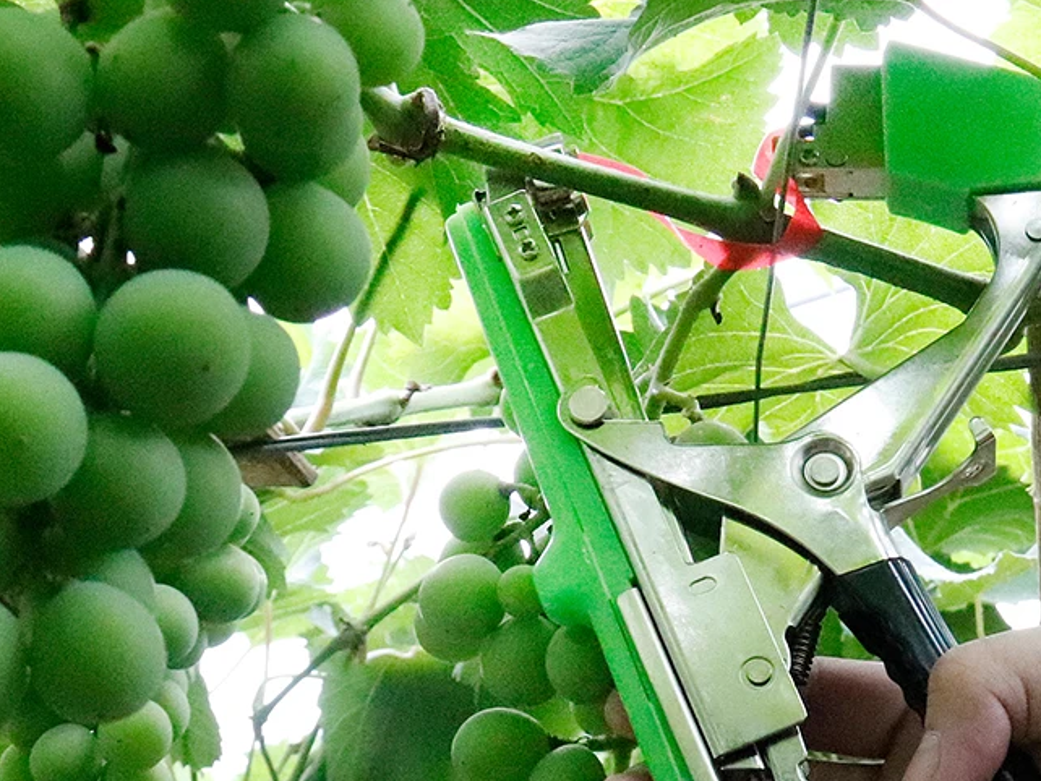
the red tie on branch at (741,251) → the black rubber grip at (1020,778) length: 5.5 in
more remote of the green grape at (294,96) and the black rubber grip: the black rubber grip
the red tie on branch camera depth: 23.0 in
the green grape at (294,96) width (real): 0.8 in
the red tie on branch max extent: 2.2 in
